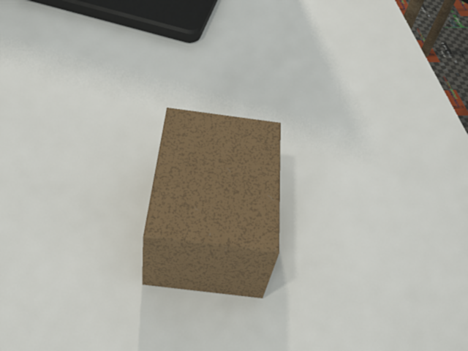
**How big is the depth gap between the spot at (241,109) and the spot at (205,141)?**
~8.8 centimetres

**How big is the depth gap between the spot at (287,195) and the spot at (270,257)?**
~8.0 centimetres

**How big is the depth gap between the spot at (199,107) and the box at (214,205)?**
~10.9 centimetres

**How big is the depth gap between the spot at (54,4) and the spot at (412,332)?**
~12.4 centimetres

